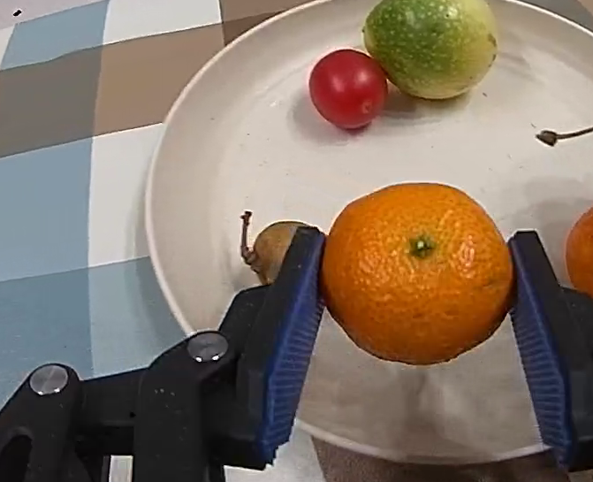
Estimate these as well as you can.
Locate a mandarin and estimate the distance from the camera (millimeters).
[418, 271], 106 mm
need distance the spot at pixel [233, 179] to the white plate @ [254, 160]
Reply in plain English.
Around 13 mm, point to point.
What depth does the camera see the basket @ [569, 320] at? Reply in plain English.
I can't see the basket here.
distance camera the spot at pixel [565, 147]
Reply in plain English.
221 mm, roughly.
